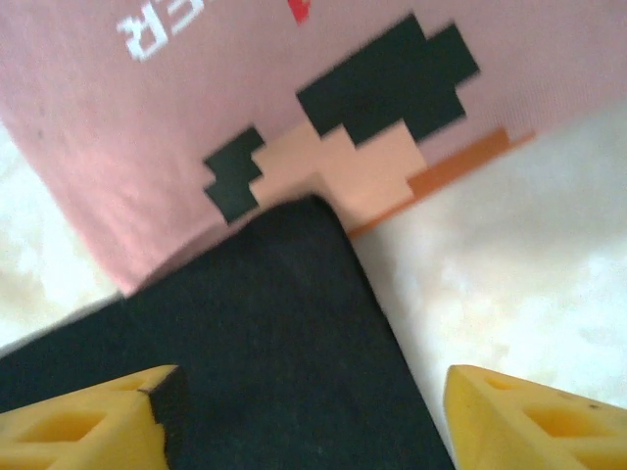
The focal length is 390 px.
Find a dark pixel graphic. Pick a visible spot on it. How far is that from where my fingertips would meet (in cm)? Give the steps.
Where the fingertips would meet: pixel (316, 384), depth ≈ 9.3 cm
Dark pixel graphic: pixel (406, 75), depth ≈ 9.5 cm
Forward = object depth - fingertip depth = 9.5 - 9.3 = 0.2 cm
Right of the fingertips ≈ 2.2 cm
Down from the fingertips ≈ -7.6 cm
Distance = √(forward² + right² + down²) = √(0.2² + 2.2² + (-7.6)²) = 7.9 cm
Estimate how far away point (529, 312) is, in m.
0.12
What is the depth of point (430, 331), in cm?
12.8
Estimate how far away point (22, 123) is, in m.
0.12
